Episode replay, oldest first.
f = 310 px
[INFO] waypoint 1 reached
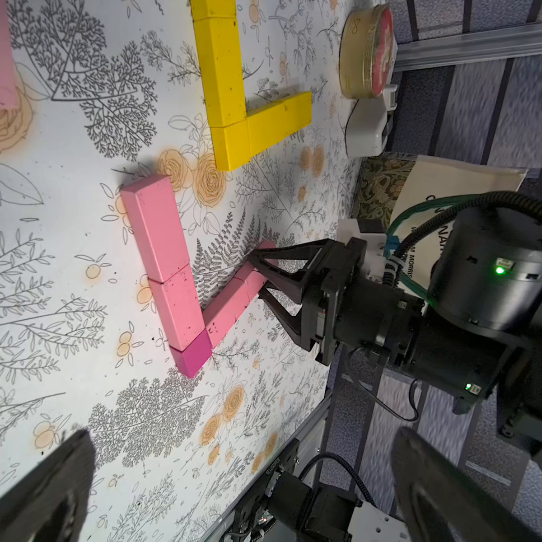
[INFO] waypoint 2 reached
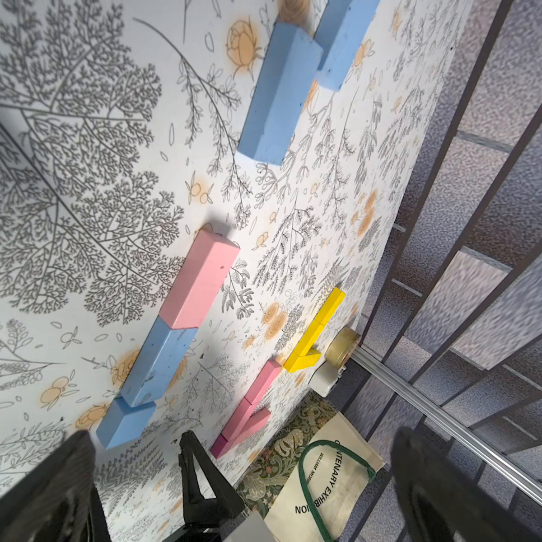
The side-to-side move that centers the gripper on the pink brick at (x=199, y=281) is 1 inch to the left.
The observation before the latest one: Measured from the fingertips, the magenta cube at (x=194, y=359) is 6 inches away.
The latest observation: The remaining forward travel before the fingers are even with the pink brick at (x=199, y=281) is 4 inches.
